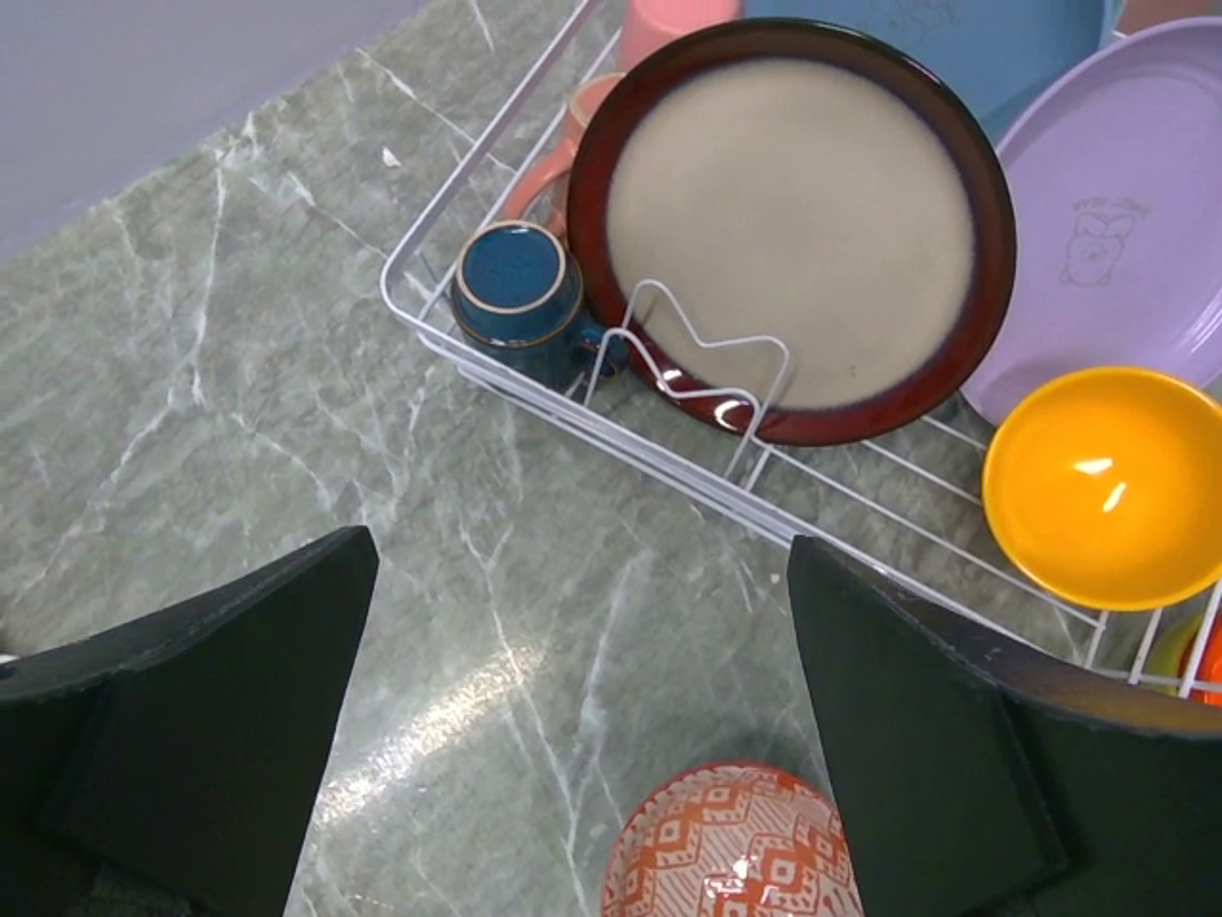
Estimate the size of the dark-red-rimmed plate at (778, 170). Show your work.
Physical size ~ 19.6 cm
Edges: (616, 88), (982, 354)
Size in pixels = sqrt((982 - 616)**2 + (354 - 88)**2) = 452 px
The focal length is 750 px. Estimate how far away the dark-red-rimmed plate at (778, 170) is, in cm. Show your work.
Depth = focal length * physical size / size in pixels = 750 * 19.6 / 452 = 32.5 cm
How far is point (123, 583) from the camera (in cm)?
40.6
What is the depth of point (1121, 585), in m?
0.34
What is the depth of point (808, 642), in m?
0.14
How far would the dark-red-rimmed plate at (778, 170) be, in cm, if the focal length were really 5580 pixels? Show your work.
Depth = focal length * physical size / size in pixels = 5580 * 19.6 / 452 = 242.0 cm
